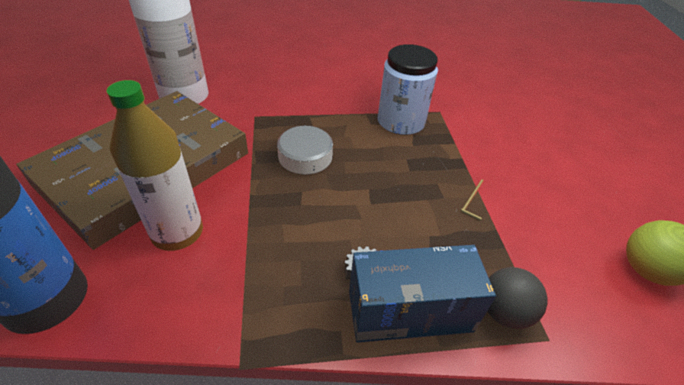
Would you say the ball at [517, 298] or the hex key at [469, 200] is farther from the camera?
hex key

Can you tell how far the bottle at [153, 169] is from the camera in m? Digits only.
0.429

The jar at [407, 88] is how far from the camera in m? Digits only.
0.644

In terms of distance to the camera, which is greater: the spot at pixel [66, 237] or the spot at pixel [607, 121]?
spot at pixel [607, 121]

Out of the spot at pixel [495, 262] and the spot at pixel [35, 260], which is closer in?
spot at pixel [35, 260]

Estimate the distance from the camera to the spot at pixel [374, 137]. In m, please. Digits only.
0.704

